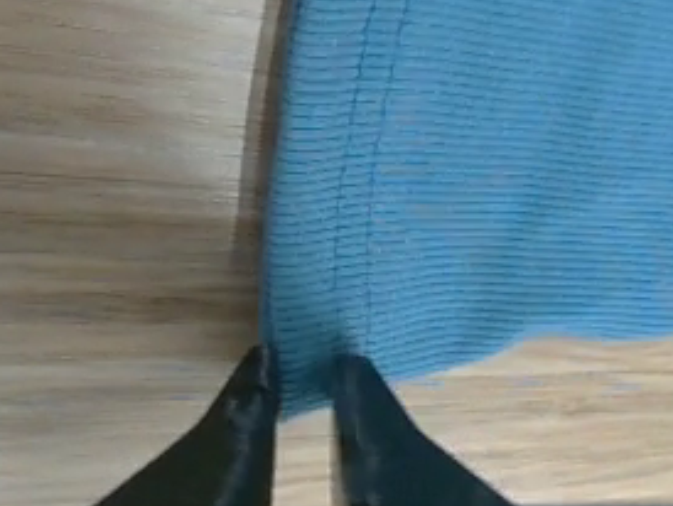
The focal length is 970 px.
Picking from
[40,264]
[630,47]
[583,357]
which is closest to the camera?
[40,264]

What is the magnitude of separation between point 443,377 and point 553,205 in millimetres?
36

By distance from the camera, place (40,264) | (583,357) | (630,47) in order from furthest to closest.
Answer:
(583,357) → (630,47) → (40,264)

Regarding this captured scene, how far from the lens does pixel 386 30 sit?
0.136 metres

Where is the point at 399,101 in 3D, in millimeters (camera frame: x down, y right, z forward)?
(-22, 9, 141)

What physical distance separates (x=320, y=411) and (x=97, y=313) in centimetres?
4.6

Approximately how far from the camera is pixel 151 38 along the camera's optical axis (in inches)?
4.83

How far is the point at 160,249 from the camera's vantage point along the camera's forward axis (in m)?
0.137

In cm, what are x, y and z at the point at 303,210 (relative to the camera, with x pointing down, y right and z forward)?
(-0.6, -0.5, 14.2)

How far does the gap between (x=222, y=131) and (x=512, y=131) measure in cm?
4.8

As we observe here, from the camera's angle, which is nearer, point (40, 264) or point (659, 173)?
point (40, 264)

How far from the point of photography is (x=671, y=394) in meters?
0.202

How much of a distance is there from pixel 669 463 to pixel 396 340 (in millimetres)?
89

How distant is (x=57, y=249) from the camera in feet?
0.428

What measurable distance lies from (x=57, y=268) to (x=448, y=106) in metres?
0.062

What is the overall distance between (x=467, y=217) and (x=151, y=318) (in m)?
0.053

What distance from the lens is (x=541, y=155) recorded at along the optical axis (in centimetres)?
15.7

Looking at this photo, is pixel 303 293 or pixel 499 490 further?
pixel 499 490

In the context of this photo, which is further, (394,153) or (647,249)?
(647,249)

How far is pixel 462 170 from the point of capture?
5.97 inches

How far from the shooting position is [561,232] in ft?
0.542

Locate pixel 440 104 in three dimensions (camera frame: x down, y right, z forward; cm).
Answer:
(-2.2, 1.6, 14.5)

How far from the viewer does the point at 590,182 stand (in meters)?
0.163
